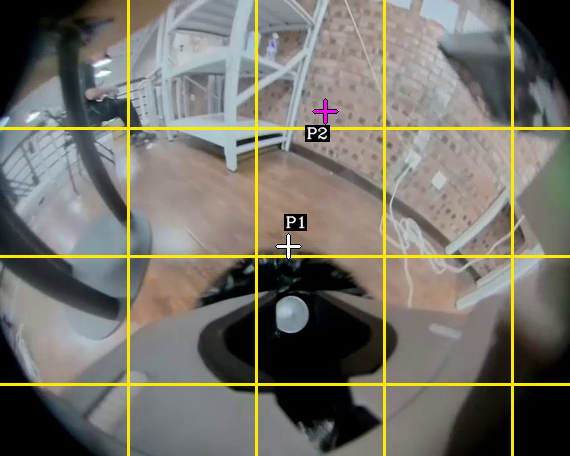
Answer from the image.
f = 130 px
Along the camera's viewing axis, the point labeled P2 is 682 millimeters out.
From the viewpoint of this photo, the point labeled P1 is 454 millimeters away.
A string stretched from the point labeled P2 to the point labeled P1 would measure 873 millimeters.
